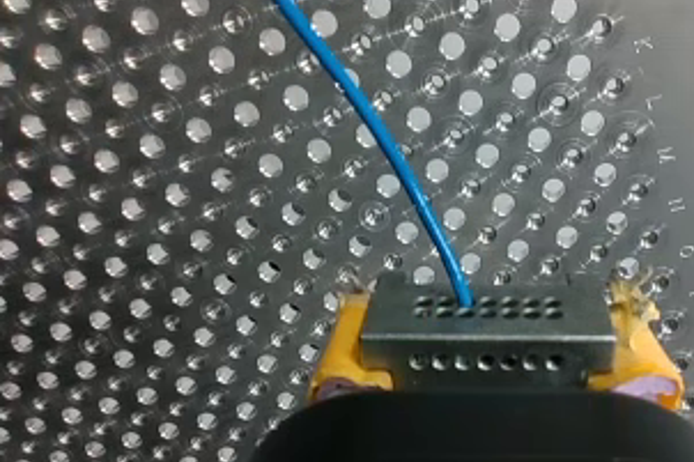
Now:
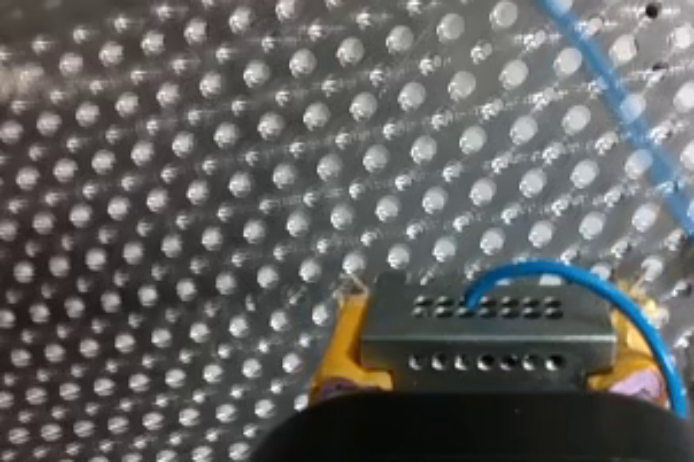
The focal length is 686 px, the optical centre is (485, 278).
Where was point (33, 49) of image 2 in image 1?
out of view
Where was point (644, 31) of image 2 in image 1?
out of view
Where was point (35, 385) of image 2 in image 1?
out of view
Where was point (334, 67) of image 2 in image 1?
out of view
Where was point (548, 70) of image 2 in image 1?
out of view
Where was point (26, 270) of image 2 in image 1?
out of view
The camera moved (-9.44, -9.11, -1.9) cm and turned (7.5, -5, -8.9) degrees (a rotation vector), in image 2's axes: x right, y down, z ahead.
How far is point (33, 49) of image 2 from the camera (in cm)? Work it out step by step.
Same point in image 1: out of view, so can't triangulate
Depth ~ 28.6 cm
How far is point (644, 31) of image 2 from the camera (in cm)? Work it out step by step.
Same point in image 1: out of view, so can't triangulate
Depth ~ 24.2 cm
